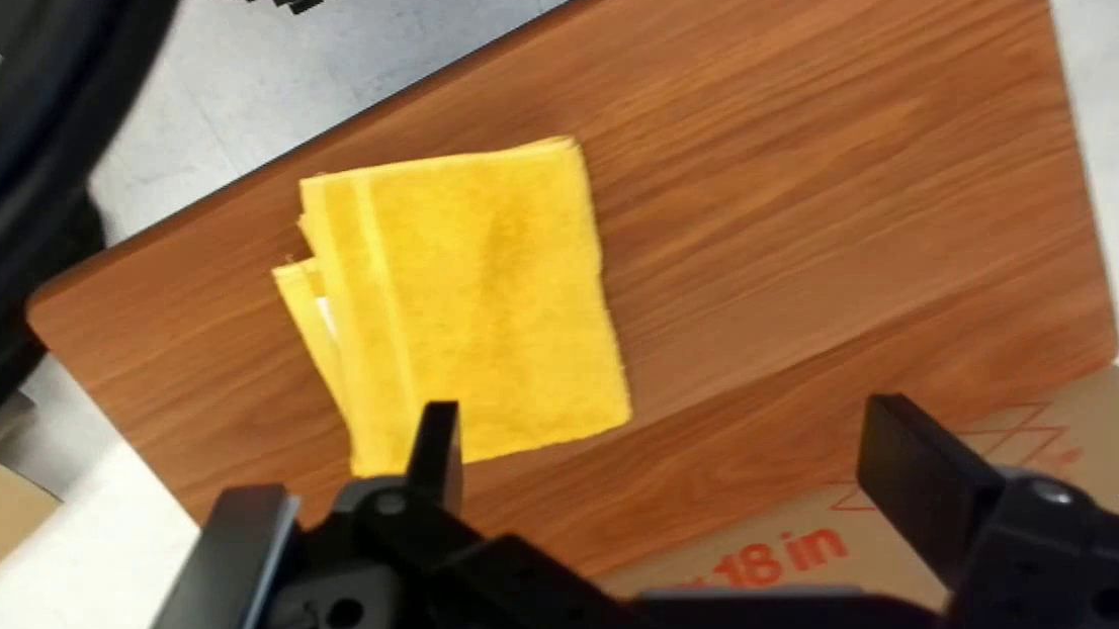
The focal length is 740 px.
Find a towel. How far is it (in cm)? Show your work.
Position in the image: (486, 300)
Endpoints: (419, 160), (476, 462)
Apparent size = √((476 - 419)² + (462 - 160)²) = 307 px
True size ≈ 17.9 cm
Depth = focal length · true size / apparent size = 740 · 17.9 / 307 = 43.1 cm
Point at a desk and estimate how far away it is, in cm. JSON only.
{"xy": [799, 199], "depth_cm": 42.4}
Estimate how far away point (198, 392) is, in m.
0.462
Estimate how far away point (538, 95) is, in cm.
39.3
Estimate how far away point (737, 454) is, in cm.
49.9
